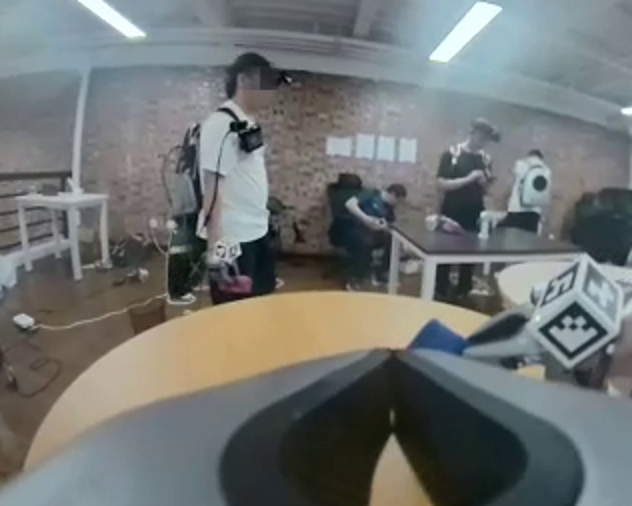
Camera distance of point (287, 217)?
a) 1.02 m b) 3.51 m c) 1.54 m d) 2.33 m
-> b
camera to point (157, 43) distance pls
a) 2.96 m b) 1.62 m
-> a
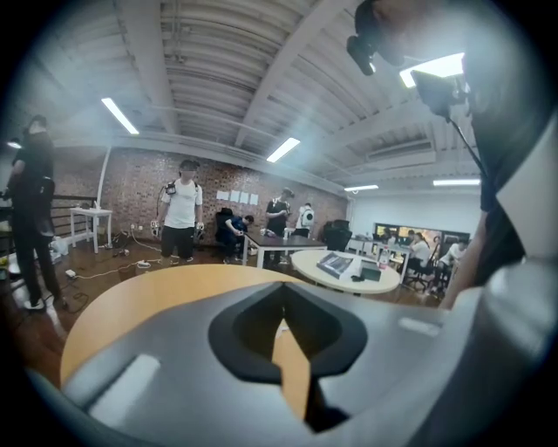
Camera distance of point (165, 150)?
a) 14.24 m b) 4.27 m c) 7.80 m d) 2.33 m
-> d
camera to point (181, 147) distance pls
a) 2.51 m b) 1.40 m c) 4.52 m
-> a
